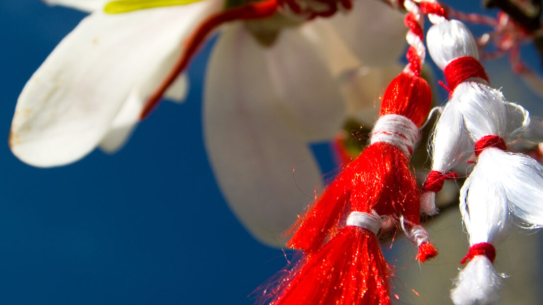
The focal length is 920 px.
Report the point-to-point distance between the red tassel @ [335, 301] and the hanging tassel @ [495, 164]. A rough figure will do.
approx. 39 millimeters
Measure the surface at [509, 193] to the surface at [383, 284], straight line. A rough figure will do.
approx. 29 millimeters
Check which of the surface at [107, 77] and the red tassel @ [335, 301] is farther from the camera.
the surface at [107, 77]
Depth of the surface at [509, 193] from the viewer? A rough figure will do.
approx. 163 millimeters
I'd like to know the distance between the surface at [400, 93] and the surface at [107, 77]. A rough figure will do.
approx. 101 millimeters
I want to know how far the hanging tassel @ [495, 164] is from the camera. A rough figure will do.
approx. 166 millimeters
Does the surface at [383, 284] lie beyond 90 millimeters of the camera?
yes
